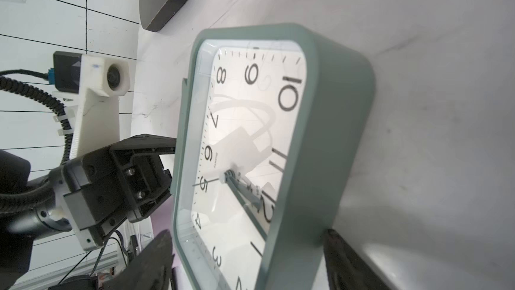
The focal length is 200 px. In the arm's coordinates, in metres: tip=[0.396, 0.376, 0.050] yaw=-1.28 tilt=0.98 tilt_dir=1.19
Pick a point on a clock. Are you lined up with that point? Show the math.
Clock: at (278, 90)
Spot straight below the gripper: (294, 222)
Error right in the picture ≈ 0.017 m (as if seen from straight overhead; perspective puts the point's pixel left of the landing spot)
Error up in the picture ≈ 0.065 m
Picture right, in the arm's axes = (cos(yaw), sin(yaw)) = (cos(-1.28), sin(-1.28)) = (0.287, -0.958)
Picture up, in the arm's axes = (-sin(yaw), cos(yaw)) = (0.958, 0.287)
Move = error right · picture right + error up · picture up = 0.017 · (0.287, -0.958) + 0.065 · (0.958, 0.287) = (0.067, 0.002) m
Target = tip + move = (0.396, 0.376) + (0.067, 0.002) = (0.463, 0.378) m
Length of the move = √(0.067² + 0.002²) = 0.067 m
Lined up (within 0.02 m)? 0.067 ≥ 0.02, so no
